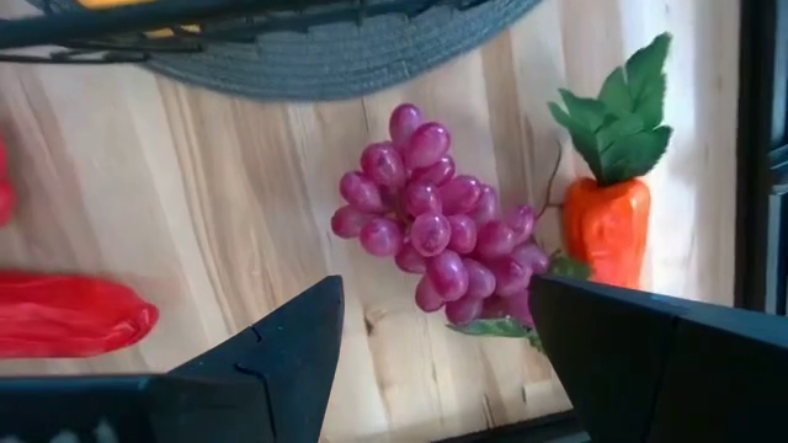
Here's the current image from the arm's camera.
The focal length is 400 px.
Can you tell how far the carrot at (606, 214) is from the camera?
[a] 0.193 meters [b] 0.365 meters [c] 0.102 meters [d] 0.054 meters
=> [a]
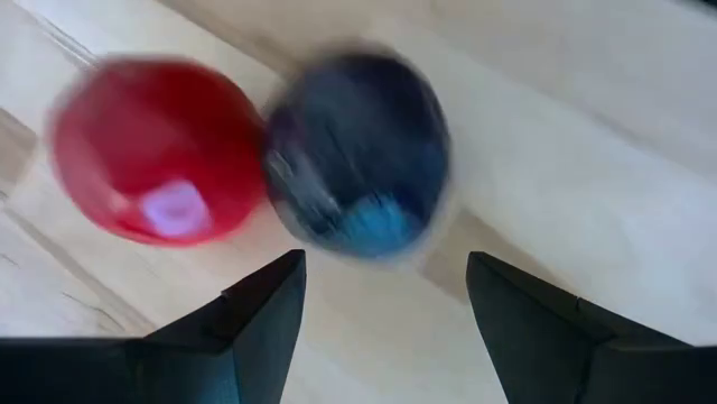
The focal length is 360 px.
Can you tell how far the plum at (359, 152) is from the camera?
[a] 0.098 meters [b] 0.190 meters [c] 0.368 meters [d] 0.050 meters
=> [a]
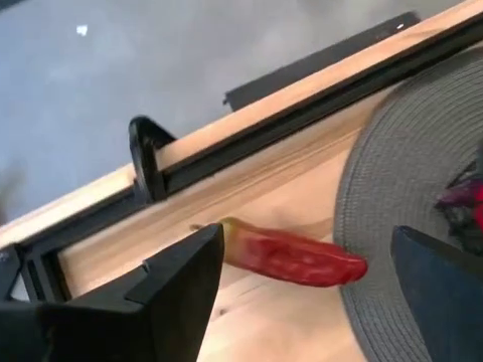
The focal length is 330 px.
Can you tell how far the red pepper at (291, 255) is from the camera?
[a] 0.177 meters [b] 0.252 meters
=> [b]
